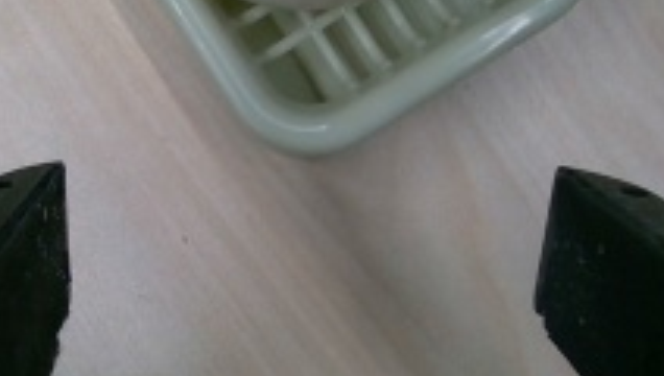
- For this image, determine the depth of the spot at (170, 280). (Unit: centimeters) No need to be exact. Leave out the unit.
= 17
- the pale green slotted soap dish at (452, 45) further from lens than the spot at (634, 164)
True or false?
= False
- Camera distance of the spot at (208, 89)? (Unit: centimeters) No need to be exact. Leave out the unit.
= 17
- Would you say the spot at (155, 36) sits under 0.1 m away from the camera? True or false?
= False
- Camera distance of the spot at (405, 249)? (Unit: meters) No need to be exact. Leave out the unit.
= 0.18
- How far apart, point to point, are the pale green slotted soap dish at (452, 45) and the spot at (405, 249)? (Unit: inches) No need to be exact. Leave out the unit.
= 2
